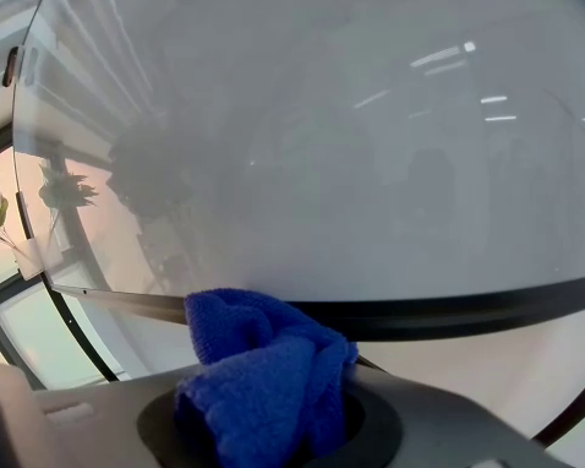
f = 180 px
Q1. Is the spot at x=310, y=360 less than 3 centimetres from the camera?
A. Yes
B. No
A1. B

